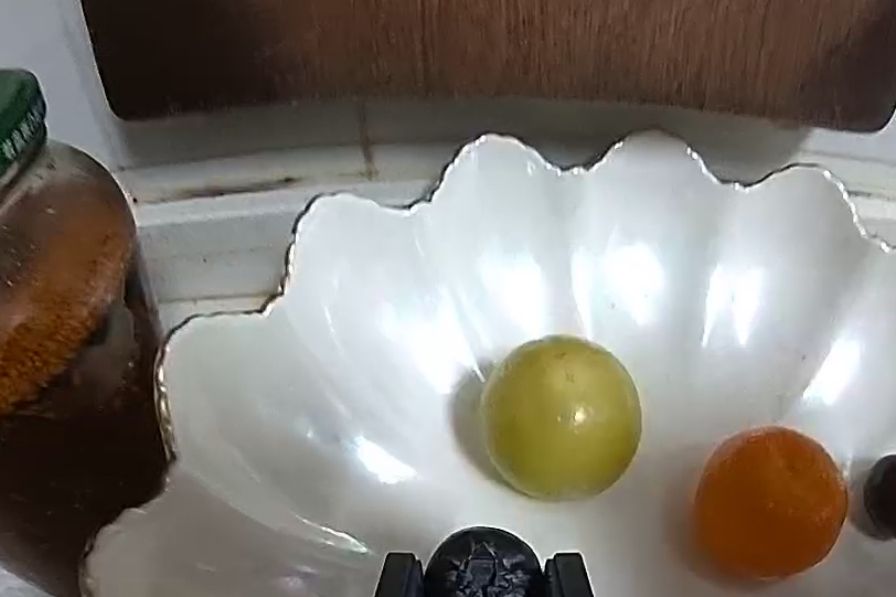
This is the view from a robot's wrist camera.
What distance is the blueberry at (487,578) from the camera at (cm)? Approx. 11.8 cm.
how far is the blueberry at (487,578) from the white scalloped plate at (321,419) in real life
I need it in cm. Approx. 9.3 cm.
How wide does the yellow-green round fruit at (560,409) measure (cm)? Approx. 4.5 cm.
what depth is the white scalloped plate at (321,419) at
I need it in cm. Approx. 19.4 cm.
